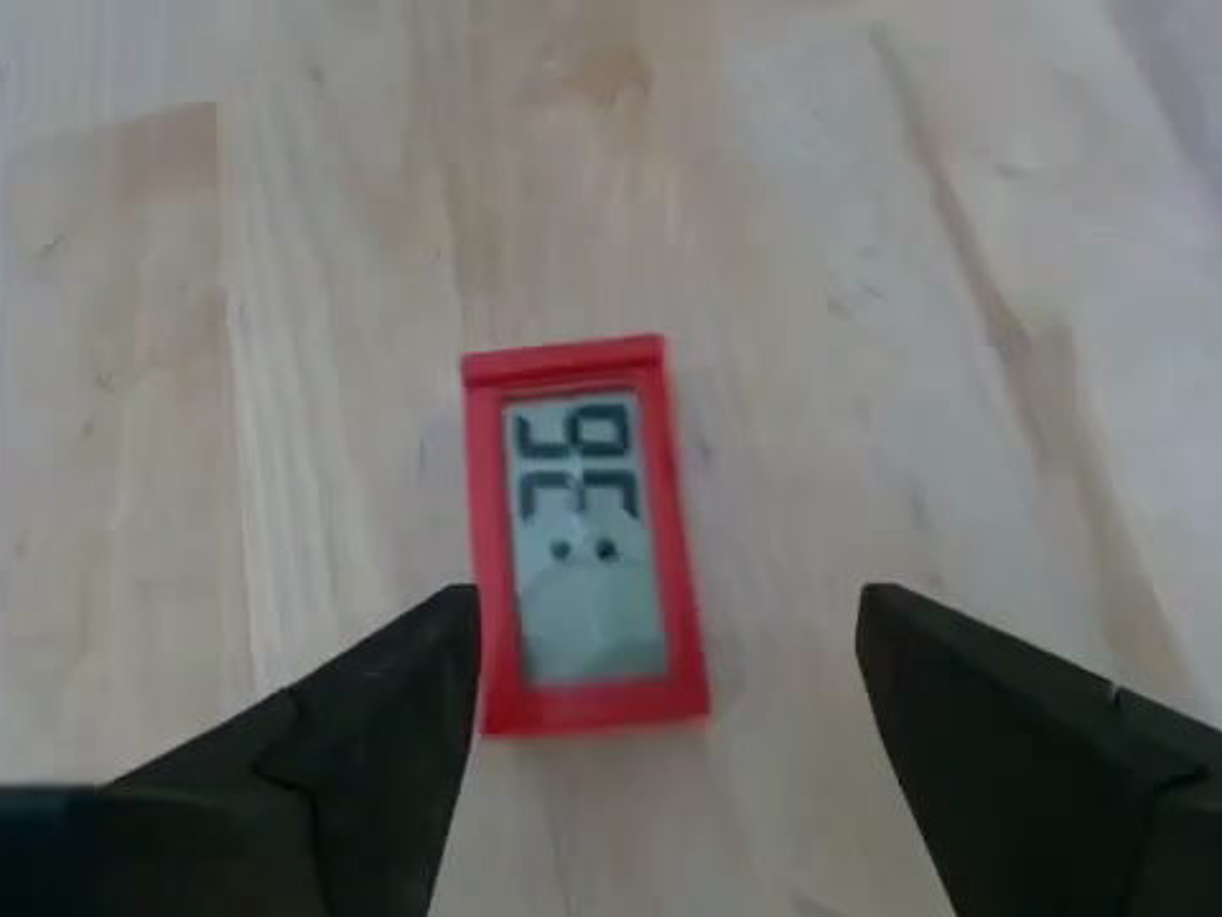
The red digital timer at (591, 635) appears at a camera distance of 133 millimetres.
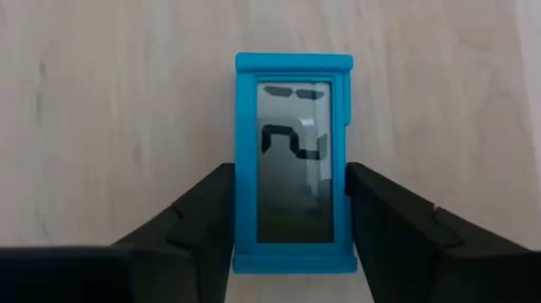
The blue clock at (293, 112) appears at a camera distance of 101 millimetres.
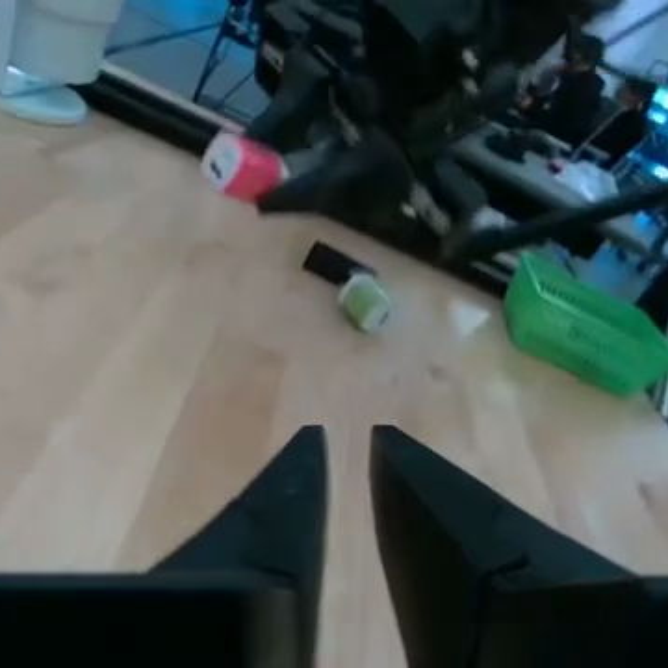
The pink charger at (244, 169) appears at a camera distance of 307 millimetres.
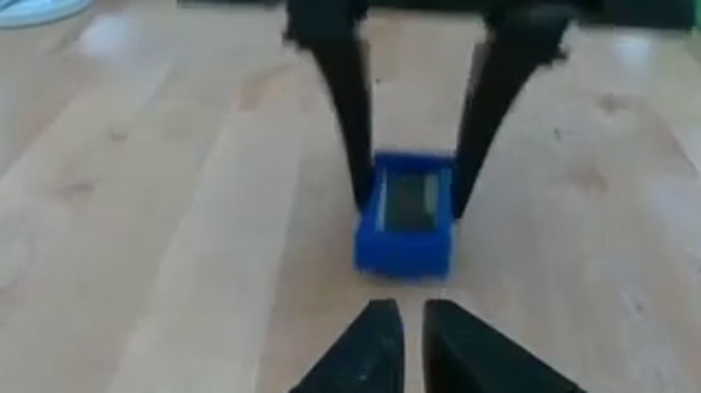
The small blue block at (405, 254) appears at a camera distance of 255 millimetres.
